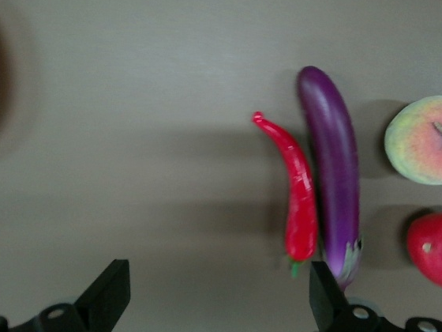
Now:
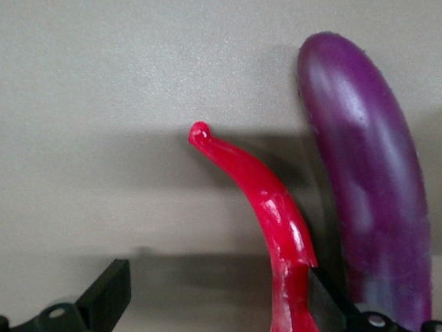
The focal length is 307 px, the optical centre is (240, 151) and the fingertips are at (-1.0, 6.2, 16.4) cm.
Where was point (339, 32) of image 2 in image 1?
[318, 64]
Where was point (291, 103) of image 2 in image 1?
[294, 99]
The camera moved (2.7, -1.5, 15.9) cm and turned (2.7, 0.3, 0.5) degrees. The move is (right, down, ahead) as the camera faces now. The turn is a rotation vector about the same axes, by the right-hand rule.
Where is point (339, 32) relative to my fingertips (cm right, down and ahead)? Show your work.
Match in image 1: (318, 64)
Lens distortion: small
Without the rotation = (318, 64) rotated by (-2.7, -0.3, -0.5) degrees = (315, 79)
Disparity in y = 79 − 32 = 47 px
Pixels from centre = 79 − 151 = -72 px
Depth = (focal length × move down − pixels from centre × move ahead) / disparity = (307 × (-1.5) − (-72) × 15.9) / 47 = (-460.5 − (-1144.8)) / 47 = 684.3 / 47 = 14.6 cm
Right of the camera = (x − centre x) × depth / focal length = (339 − 240) × 14.6 / 307 = 4.7 cm
Down from the camera = (y − centre y) × depth / focal length = (32 − 151) × 14.6 / 307 = -5.7 cm
From the fingertips = (right, down, depth) − fingertips = (4.7, -5.7, 14.6) − (-1.0, 6.2, 16.4) = (5.7, -11.9, -1.8) cm
Between the fingers? no
